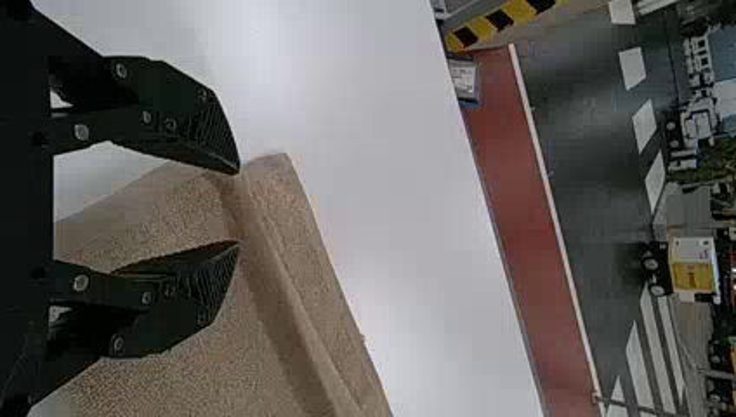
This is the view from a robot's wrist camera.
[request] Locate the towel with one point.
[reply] (304, 339)
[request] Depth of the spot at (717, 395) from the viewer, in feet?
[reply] 20.5 feet from the camera.
